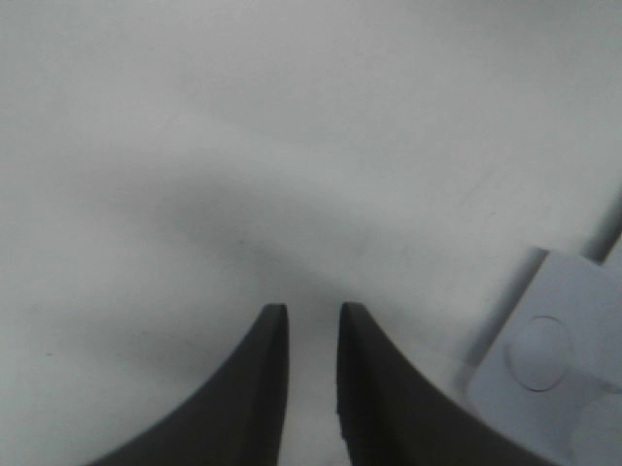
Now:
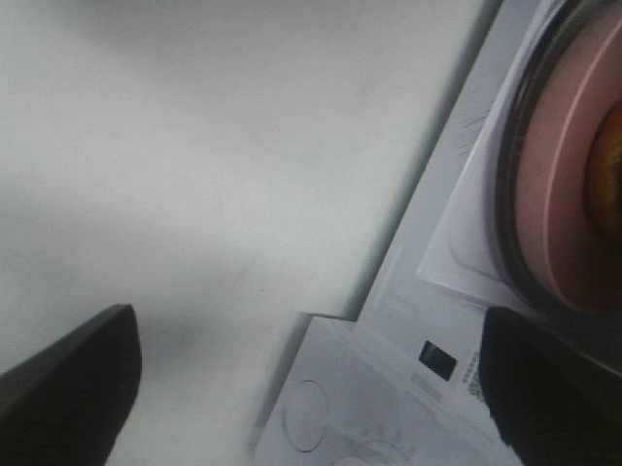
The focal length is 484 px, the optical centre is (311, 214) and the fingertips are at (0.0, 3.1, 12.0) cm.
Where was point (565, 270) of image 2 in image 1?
out of view
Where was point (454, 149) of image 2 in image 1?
out of view
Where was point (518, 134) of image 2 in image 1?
out of view
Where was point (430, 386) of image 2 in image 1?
out of view
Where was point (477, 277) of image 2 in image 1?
out of view
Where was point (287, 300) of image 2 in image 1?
[518, 229]
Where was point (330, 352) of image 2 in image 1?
[577, 288]
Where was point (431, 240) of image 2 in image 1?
out of view
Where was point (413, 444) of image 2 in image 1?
out of view
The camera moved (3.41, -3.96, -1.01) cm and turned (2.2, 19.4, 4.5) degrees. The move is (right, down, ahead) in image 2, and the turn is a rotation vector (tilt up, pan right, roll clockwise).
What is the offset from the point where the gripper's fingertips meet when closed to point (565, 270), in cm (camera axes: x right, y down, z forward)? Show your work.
Same point in image 1: out of view, so can't triangulate
Depth by eye ≈ 31.5 cm
Right of the camera ≈ 16.3 cm
Down from the camera ≈ 3.6 cm
From the fingertips = (right, down, depth) - fingertips = (16.3, 3.6, 31.5) - (0.0, 3.1, 12.0) = (16.3, 0.5, 19.5) cm
Between the fingers? no
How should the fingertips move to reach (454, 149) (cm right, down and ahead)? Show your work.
Same point in image 1: out of view, so can't triangulate
Depth by eye ≈ 28.5 cm
Right of the camera = (x - centre x) · depth / focal length = (454 - 311) · 28.5 / 484 = 8.4 cm
Down from the camera = (y - centre y) · depth / focal length = (149 - 214) · 28.5 / 484 = -3.8 cm
From the fingertips = (right, down, depth) - fingertips = (8.4, -3.8, 28.5) - (0.0, 3.1, 12.0) = (8.4, -6.9, 16.5) cm
Between the fingers? no
